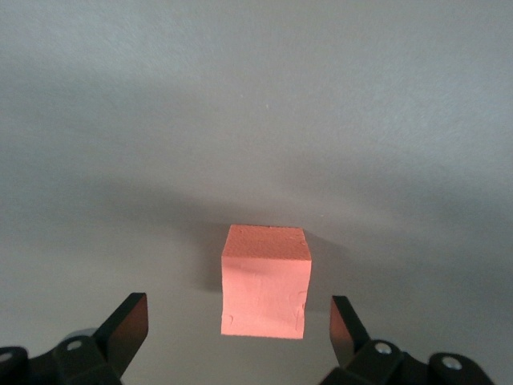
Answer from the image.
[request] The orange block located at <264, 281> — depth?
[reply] About 209 mm.
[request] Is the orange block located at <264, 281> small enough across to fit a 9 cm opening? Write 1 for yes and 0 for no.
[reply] 1
